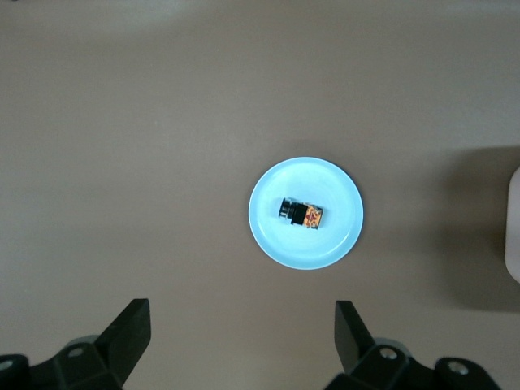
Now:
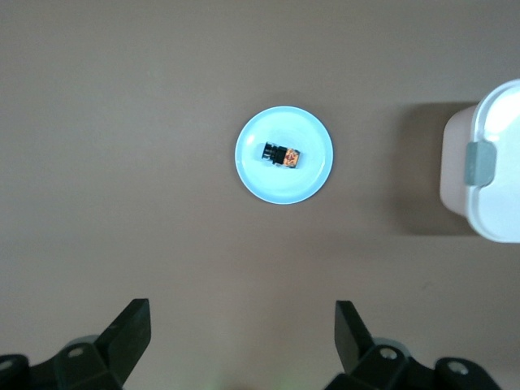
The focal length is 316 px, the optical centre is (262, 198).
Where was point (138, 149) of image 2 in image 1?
[146, 203]
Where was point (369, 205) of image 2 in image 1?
[410, 272]
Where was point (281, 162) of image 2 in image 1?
[301, 223]
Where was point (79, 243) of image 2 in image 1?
[89, 300]
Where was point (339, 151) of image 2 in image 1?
[371, 206]
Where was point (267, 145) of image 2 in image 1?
[285, 201]
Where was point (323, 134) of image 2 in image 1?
[351, 188]
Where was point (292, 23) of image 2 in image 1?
[312, 60]
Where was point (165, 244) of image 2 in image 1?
[175, 306]
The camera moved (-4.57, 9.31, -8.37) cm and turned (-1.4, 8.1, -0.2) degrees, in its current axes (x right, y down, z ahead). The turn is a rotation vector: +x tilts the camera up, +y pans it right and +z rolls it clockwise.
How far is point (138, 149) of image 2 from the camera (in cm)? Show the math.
Match in image 1: (146, 203)
Lens distortion: small
Corrected for the turn = (146, 203) rotated by (1.4, -8.1, 0.2) degrees = (92, 195)
Parallax in x = 92 - 138 = -46 px
Pixels from centre = 92 - 262 = -170 px
Depth = (focal length * move right - pixels from centre * move ahead) / parallax = (316 * (-4.57) - (-170) * (-8.37)) / (-46) = (-1444.12 - 1422.9) / (-46) = -2867.02 / (-46) = 62.3 cm
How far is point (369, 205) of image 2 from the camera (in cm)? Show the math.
Match in image 1: (410, 272)
Lens distortion: small
Corrected for the turn = (410, 272) rotated by (1.4, -8.1, 0.2) degrees = (358, 261)
Parallax in y = 261 - 205 = 56 px
Pixels from centre = 261 - 198 = 63 px
Depth = (focal length * move down - pixels from centre * move ahead) / parallax = (316 * 9.31 - 63 * (-8.37)) / 56 = (2941.96 - (-527.31)) / 56 = 3469.27 / 56 = 62.0 cm
